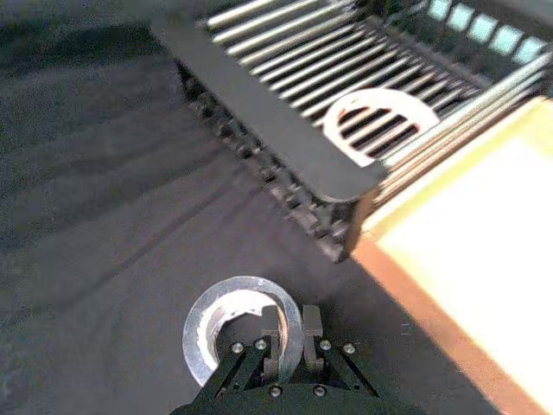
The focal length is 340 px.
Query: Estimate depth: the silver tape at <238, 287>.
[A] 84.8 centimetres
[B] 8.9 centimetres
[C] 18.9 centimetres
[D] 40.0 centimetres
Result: C
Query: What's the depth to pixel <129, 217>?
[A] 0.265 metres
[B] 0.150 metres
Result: A
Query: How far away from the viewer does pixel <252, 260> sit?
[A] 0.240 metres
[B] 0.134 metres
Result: A
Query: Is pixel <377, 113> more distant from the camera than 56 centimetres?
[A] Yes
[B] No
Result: B
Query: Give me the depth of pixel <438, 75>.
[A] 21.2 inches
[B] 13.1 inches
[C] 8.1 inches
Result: B
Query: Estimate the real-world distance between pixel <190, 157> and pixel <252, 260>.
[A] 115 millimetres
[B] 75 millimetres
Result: A
